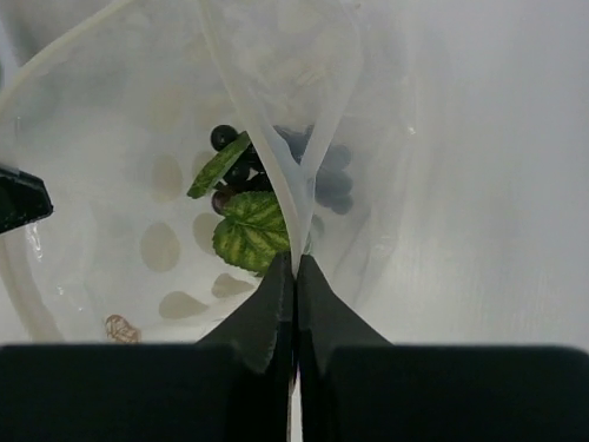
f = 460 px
Depth estimate for the point at (382, 38), please.

~0.389 meters

Give the 3D distance separating the point at (326, 249) and the point at (588, 78).

~0.255 meters

Camera distance of the point at (468, 110)?

~0.379 meters

What depth would a depth sensor at the camera report for the point at (588, 78)?

~0.364 meters

camera to the point at (587, 51) distance pls

~0.364 meters

Guess how far the point at (365, 160) is from the lens.

~0.393 meters

What depth does the camera see the point at (326, 249) at?

~0.398 meters

what depth is the point at (477, 328) at

~0.381 meters

